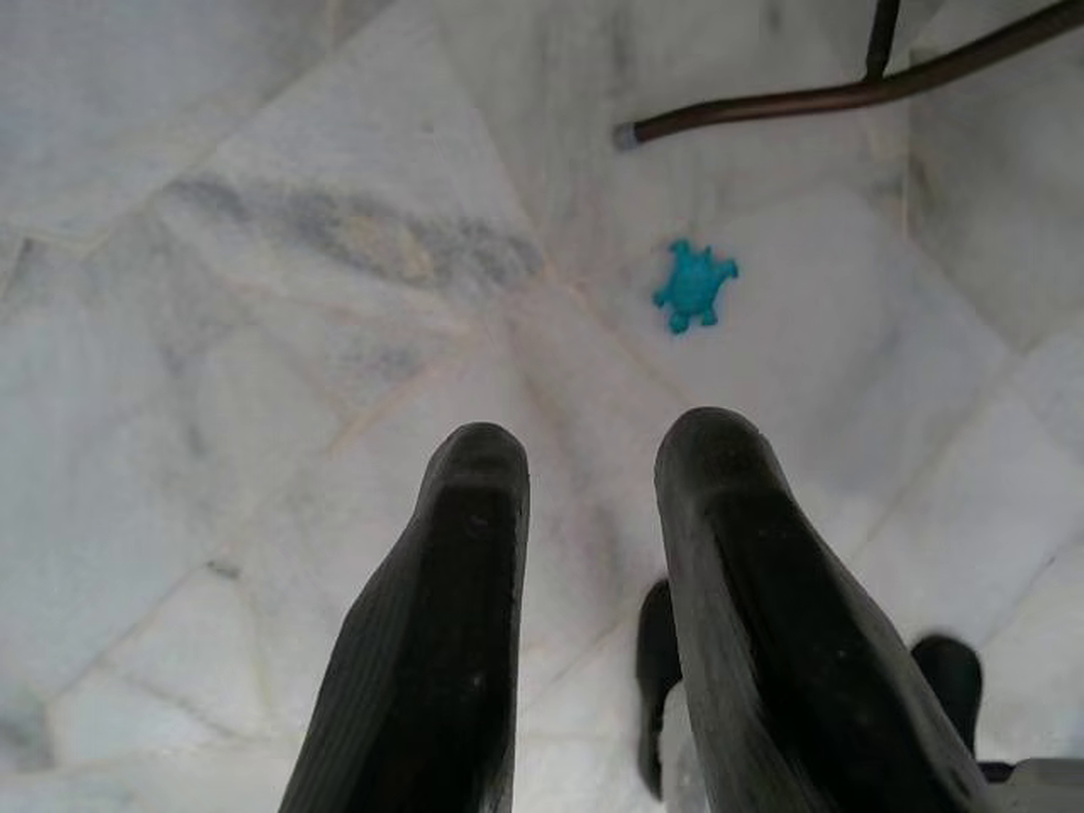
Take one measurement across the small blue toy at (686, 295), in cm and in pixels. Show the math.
Real span ≈ 9.4 cm
Edges: (670, 332), (710, 246)
Span in the image = sqrt((710 - 670)^2 + (332 - 246)^2) = 95 px
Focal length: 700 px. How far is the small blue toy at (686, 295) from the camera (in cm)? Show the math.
Distance = focal length * real span / span in the image = 700 * 9.4 / 95 = 69.3 cm
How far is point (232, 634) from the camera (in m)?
0.646
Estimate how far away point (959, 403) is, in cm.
68.2
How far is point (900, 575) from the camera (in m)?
0.660
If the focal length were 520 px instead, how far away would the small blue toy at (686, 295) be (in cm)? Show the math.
Distance = focal length * real span / span in the image = 520 * 9.4 / 95 = 51.5 cm
